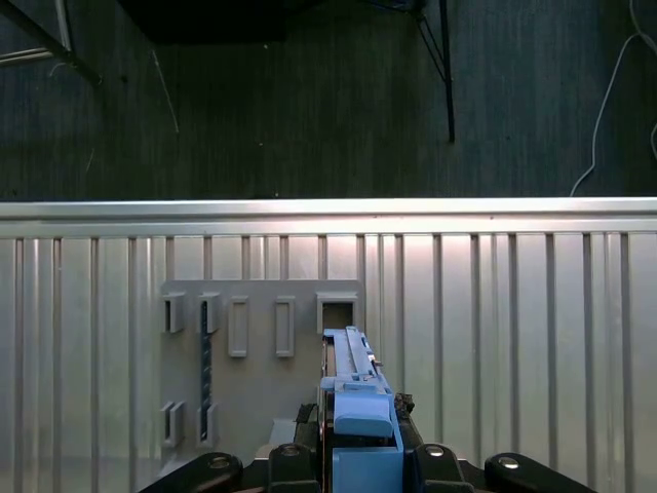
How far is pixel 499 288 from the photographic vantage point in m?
0.42

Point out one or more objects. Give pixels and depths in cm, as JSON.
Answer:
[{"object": "holder plate", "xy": [263, 349], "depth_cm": 40.8}, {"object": "disk", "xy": [355, 386], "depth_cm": 14.0}]

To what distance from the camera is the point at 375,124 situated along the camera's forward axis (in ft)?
4.10

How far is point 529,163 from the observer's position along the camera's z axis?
4.145ft

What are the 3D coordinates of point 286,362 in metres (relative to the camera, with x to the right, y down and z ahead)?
(-0.042, 0.111, 0.409)

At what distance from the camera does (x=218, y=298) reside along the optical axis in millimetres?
405

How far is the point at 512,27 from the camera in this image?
127.5 cm

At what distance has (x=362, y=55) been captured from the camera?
1.25 m

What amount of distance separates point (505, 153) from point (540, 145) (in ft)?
0.38

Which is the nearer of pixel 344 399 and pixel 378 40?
pixel 344 399

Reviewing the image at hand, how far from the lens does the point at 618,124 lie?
127.4 cm

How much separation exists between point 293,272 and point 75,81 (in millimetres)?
1241

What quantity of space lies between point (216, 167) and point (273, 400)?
970 millimetres

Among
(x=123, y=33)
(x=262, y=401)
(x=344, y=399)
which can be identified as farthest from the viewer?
(x=123, y=33)

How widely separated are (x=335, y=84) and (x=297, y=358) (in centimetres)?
104.9

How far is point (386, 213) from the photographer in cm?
42.4

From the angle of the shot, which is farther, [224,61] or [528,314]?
[224,61]

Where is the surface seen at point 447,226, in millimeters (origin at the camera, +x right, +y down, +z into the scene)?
(124, -26, 424)
